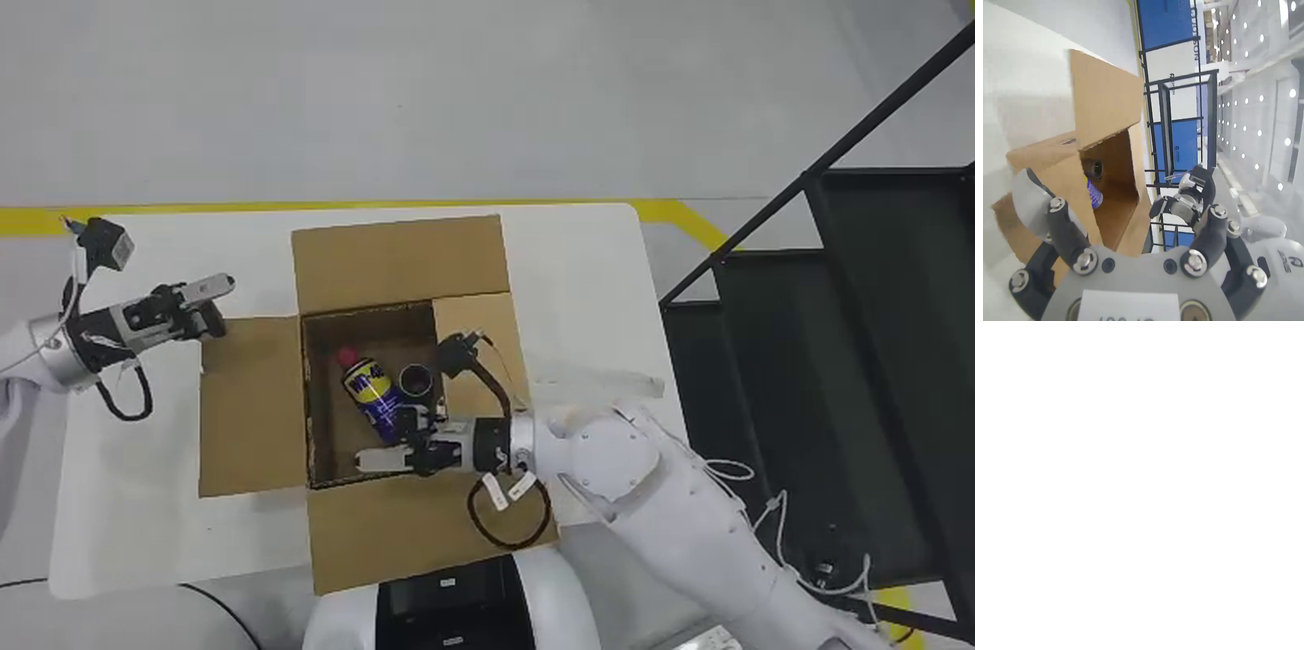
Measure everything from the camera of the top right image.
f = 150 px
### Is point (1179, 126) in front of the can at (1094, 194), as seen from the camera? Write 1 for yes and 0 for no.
0

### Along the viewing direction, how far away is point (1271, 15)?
11.3 feet.

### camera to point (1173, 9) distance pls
8.7 feet.

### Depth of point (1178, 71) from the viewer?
9.6 feet.

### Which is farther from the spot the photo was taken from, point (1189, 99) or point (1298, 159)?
Point (1298, 159).

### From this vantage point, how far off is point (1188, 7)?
8.5 feet.

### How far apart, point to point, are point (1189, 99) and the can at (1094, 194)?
9.9 feet.

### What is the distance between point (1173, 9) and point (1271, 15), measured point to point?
10.2 feet.

